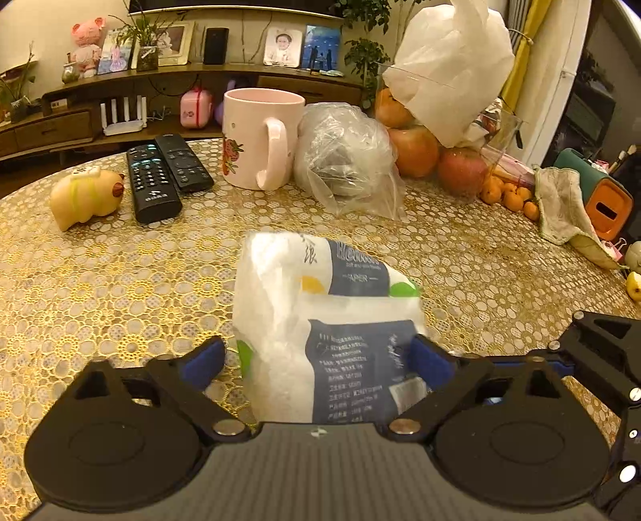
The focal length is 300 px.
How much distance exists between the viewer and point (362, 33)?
4.104 ft

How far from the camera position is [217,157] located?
1.138 ft

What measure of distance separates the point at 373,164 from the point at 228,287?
0.590ft

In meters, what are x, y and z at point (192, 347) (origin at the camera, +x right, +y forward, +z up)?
(-0.072, 0.159, -0.047)

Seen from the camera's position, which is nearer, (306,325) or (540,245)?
(306,325)

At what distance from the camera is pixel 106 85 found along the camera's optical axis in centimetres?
103.9

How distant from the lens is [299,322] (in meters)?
0.096

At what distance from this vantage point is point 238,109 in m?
0.245

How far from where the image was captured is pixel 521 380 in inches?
2.73

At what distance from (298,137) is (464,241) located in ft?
0.686

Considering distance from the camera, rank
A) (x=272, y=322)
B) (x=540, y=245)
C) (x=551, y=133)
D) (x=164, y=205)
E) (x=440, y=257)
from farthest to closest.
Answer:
(x=551, y=133)
(x=540, y=245)
(x=440, y=257)
(x=164, y=205)
(x=272, y=322)

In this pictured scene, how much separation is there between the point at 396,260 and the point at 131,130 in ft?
5.131

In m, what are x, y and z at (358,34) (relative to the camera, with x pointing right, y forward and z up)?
(0.224, 1.268, 1.273)

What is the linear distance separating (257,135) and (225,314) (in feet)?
0.550

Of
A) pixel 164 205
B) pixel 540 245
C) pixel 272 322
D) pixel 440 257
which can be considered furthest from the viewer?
pixel 540 245

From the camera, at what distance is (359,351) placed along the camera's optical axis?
4.08 inches

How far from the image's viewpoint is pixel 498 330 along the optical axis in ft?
0.697

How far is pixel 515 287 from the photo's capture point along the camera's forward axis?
26.2 cm

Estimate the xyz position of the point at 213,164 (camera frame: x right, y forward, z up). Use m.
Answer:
(-0.125, 0.332, 0.124)

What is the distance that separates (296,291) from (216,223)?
175 mm

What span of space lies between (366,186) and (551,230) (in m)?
0.359

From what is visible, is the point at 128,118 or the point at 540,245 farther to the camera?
the point at 128,118

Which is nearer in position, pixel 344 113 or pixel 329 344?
pixel 329 344
